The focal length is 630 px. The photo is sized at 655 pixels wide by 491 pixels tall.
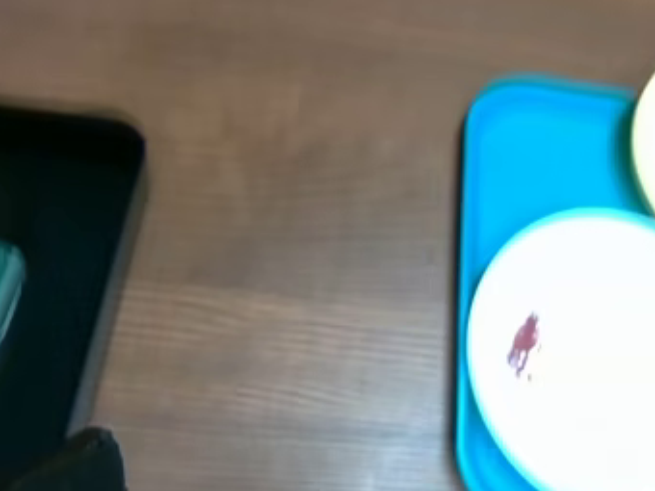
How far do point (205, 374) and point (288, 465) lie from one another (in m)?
0.068

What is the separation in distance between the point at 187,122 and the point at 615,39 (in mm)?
337

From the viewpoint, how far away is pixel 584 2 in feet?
1.613

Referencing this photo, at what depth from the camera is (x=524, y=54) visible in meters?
0.466

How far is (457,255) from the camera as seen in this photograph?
39.5cm

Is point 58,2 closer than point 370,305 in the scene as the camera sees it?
No

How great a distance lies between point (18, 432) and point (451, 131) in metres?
0.314

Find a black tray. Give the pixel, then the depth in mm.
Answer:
(95, 183), 407 mm

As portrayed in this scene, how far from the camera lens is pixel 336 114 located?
436 mm

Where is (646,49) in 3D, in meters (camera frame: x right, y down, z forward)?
(0.258, -0.160, 0.474)

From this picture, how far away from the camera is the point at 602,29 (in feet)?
1.576

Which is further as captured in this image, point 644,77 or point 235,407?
point 644,77

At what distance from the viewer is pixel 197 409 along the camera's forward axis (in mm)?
354

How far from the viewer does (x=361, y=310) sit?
1.243 feet

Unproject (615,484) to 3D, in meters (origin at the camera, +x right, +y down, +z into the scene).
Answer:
(0.164, 0.137, 0.337)

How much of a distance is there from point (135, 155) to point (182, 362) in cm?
12.4

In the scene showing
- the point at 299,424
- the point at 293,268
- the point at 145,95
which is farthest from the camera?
the point at 145,95

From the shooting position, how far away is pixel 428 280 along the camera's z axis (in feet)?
1.271
